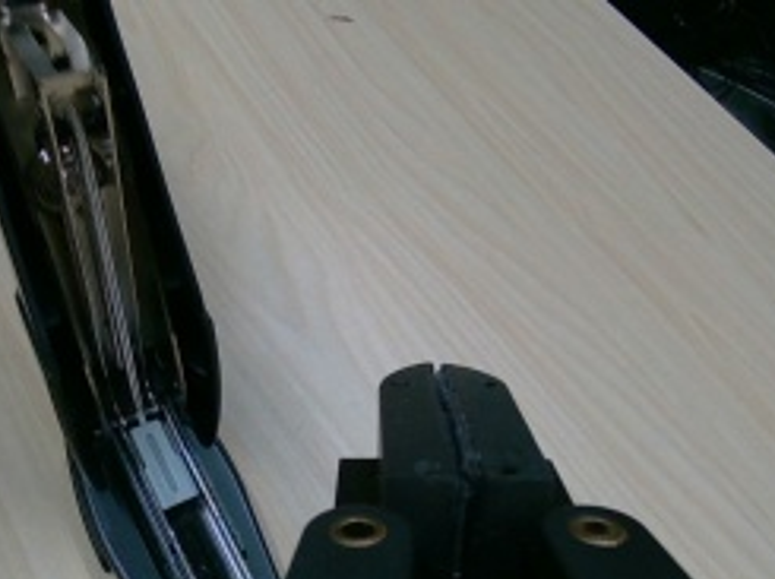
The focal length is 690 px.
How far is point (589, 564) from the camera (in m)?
0.067
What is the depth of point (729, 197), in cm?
42.0
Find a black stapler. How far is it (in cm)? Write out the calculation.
Location: (109, 289)
Edges: (31, 333), (194, 284)
Size in pixels = sqrt((194 - 31)**2 + (333 - 284)**2) = 170 px
Real size ~ 4.7 cm
Depth = focal length * real size / size in pixels = 690 * 4.7 / 170 = 19.1 cm
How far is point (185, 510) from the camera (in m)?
0.211
